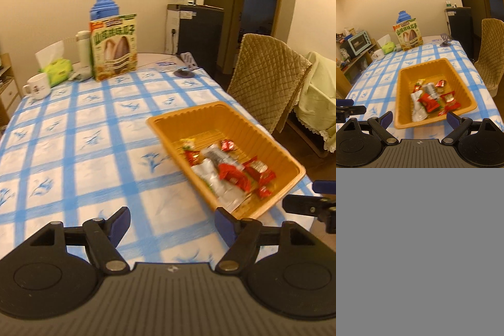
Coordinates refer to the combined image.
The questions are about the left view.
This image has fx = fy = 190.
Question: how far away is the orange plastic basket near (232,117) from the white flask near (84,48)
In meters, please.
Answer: Approx. 0.740 m.

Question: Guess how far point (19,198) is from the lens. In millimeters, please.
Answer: Approx. 309 mm.

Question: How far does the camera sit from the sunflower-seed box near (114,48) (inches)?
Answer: Approx. 23.3 in.

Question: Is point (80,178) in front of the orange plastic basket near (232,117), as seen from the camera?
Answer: Yes.

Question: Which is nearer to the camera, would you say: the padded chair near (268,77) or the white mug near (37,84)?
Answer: The white mug.

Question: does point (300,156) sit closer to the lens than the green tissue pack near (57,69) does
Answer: No.

